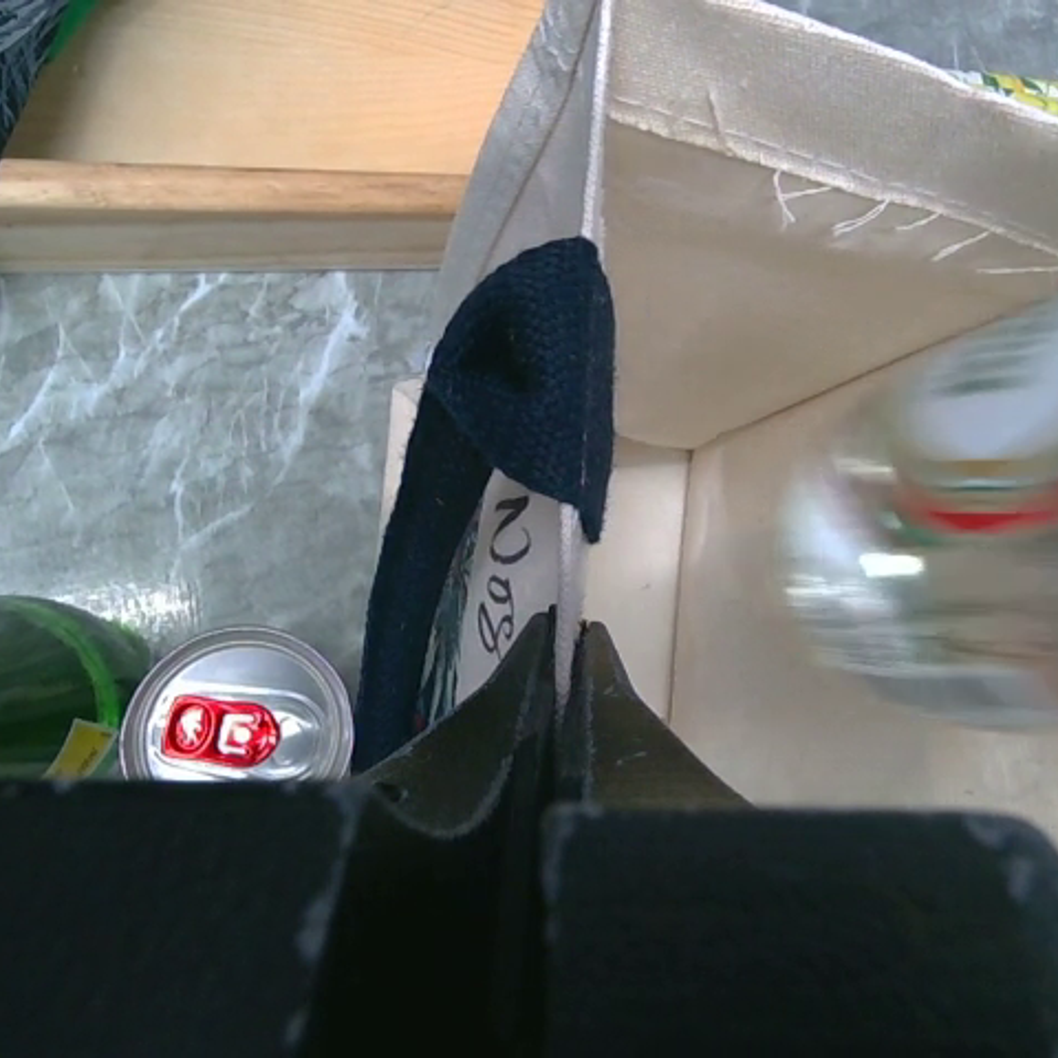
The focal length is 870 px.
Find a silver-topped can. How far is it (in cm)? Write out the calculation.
Pixel: (245, 704)
Edges: (130, 705), (348, 702)
Apparent size = √((348 - 130)² + (705 - 702)²) = 218 px
Physical size ≈ 4.8 cm
Depth = focal length · physical size / apparent size = 870 · 4.8 / 218 = 19.2 cm
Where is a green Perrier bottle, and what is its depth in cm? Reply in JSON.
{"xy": [20, 684], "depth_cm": 19.2}
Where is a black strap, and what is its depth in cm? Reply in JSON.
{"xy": [514, 402], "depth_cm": 11.6}
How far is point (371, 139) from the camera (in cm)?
36.8
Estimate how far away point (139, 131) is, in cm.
33.5
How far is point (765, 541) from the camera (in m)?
0.314
